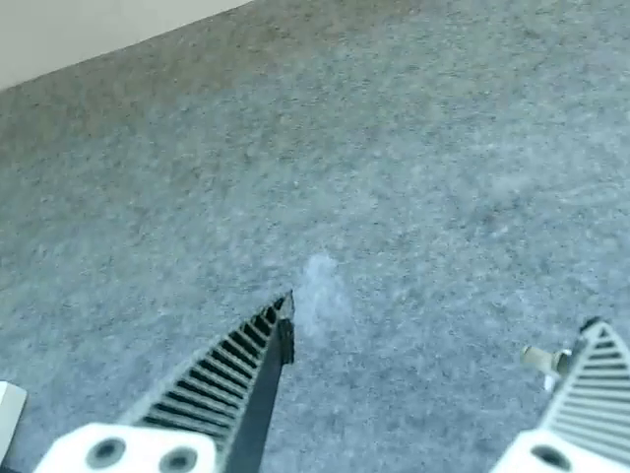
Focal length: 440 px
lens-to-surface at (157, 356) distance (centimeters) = 25.8
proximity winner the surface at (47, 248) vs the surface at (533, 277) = surface at (533, 277)
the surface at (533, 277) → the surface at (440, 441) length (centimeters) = 9.6
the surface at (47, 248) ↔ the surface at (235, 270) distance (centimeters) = 14.8
